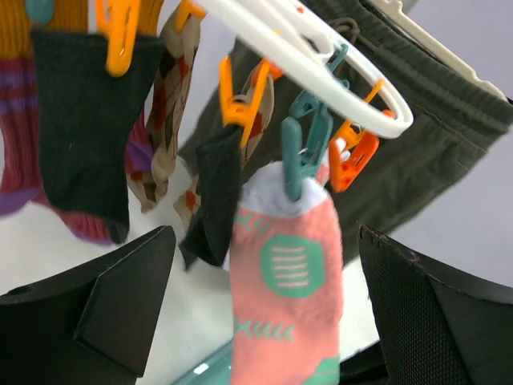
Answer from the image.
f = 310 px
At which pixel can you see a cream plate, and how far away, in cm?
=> This photo doesn't show any cream plate.
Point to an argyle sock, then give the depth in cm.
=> [172, 96], 28.7 cm
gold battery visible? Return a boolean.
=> False
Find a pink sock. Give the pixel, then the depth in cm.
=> [288, 273], 21.9 cm
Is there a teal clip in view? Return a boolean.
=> True
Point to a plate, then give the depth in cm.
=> I can't spot any plate.
